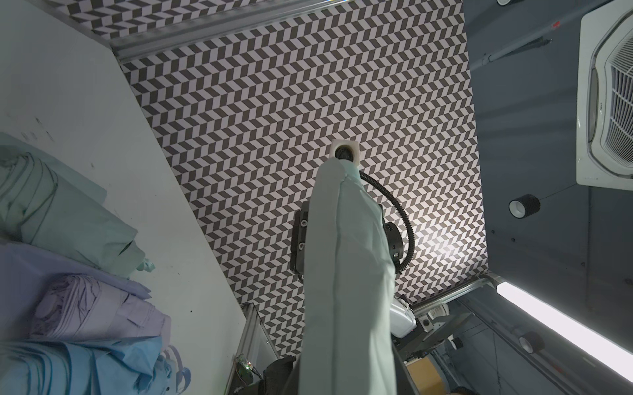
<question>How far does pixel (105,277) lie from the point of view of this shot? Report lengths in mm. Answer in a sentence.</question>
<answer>Pixel (105,277) lies at roughly 267 millimeters from the camera.</answer>
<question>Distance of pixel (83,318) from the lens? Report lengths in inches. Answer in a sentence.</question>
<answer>Relative to the camera, pixel (83,318) sits at a depth of 9.2 inches.</answer>
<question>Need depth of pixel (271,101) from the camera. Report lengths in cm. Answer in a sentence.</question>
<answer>The depth of pixel (271,101) is 61.6 centimeters.</answer>
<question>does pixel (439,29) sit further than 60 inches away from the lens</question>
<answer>no</answer>
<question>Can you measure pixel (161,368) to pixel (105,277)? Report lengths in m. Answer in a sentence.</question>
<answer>Between pixel (161,368) and pixel (105,277), the distance is 0.123 meters.</answer>
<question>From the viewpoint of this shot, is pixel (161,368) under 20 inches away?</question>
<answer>yes</answer>
